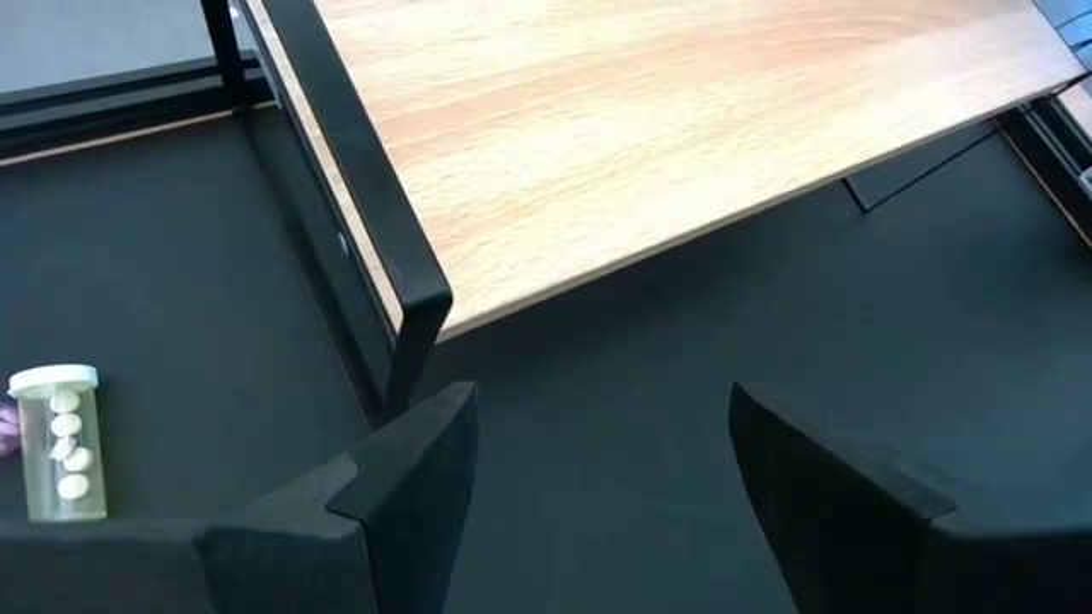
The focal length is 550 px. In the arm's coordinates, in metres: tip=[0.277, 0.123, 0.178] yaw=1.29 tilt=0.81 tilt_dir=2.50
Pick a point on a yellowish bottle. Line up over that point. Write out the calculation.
Yellowish bottle: at (62, 439)
Going straight down, the gripper lands at: (445, 488)
Error right in the image ≈ -0.156 m
Error up in the image ≈ 0.013 m
Image right, in the arm's axes = (cos(yaw), sin(yaw)) = (cos(1.29), sin(1.29)) = (0.277, 0.961)
Image up, in the arm's axes = (-sin(yaw), cos(yaw)) = (-0.961, 0.277)
Move = error right × image right + error up × image up = -0.156 × (0.277, 0.961) + 0.013 × (-0.961, 0.277) = (-0.056, -0.146) m
Goal = tip + move = (0.277, 0.123) + (-0.056, -0.146) = (0.221, -0.023) m
Length of the move = √((-0.056)² + (-0.146)²) = 0.156 m
Lined up already (within 0.02 m)? 0.156 ≥ 0.02, so no
